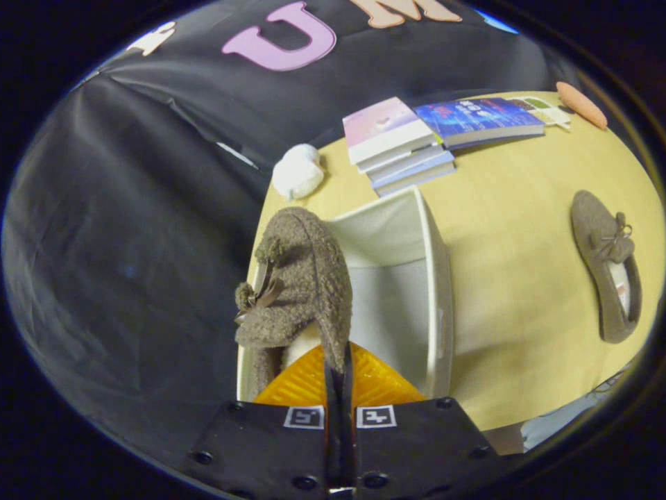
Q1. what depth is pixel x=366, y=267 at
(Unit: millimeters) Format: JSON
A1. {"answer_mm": 355}

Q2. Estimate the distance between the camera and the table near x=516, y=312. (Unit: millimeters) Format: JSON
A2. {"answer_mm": 214}

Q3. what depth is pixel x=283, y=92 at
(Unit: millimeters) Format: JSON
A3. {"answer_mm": 558}

